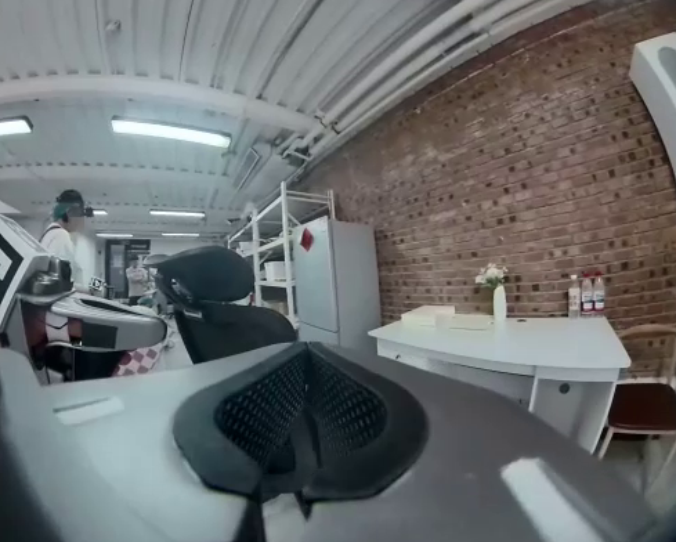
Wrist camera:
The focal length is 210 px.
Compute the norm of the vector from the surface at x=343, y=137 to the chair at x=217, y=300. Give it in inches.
The distance is about 89 inches.
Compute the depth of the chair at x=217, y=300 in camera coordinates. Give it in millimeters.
That's 447 millimeters.
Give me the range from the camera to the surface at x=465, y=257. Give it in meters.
The surface at x=465, y=257 sits about 1.34 meters away.
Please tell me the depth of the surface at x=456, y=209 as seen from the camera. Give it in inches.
Maybe 53 inches.
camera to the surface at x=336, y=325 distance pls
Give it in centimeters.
It's roughly 152 centimeters from the lens.
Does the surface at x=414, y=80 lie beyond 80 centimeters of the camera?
Yes
